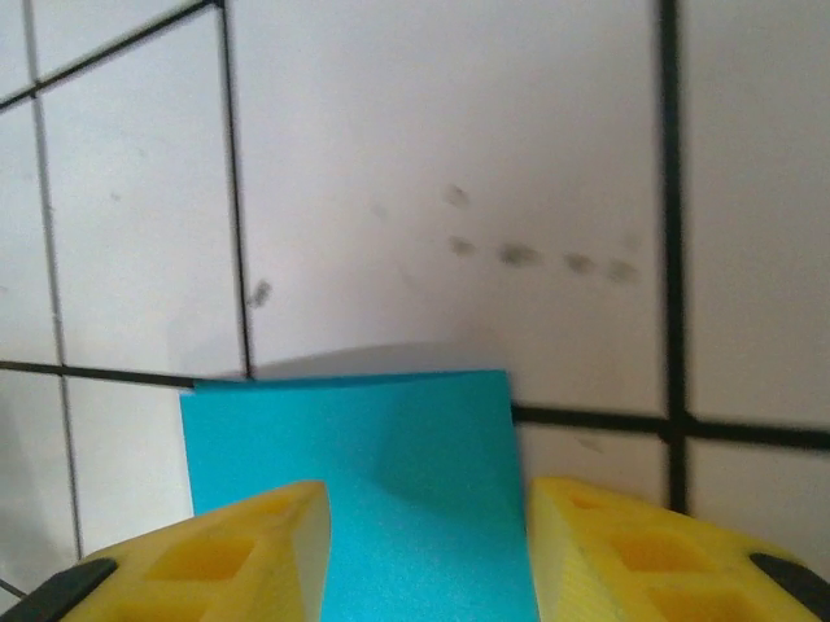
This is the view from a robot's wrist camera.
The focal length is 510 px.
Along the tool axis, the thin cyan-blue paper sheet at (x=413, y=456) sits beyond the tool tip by 0.5 in.
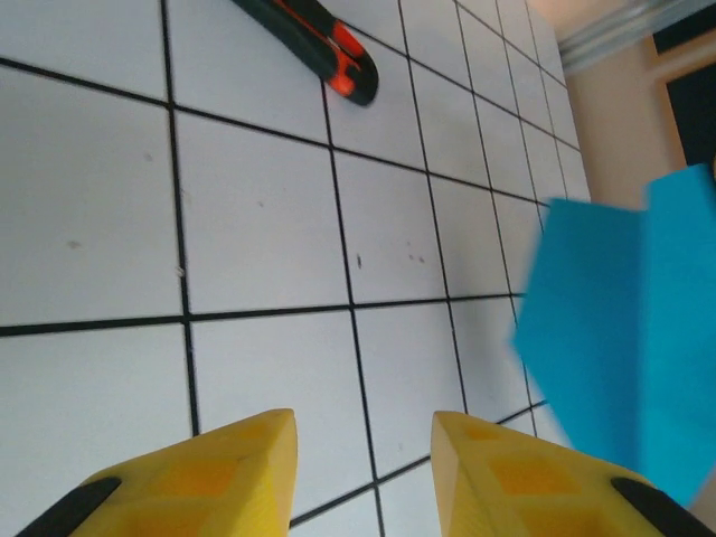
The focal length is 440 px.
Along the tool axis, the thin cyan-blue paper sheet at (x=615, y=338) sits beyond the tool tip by 5.3 in.
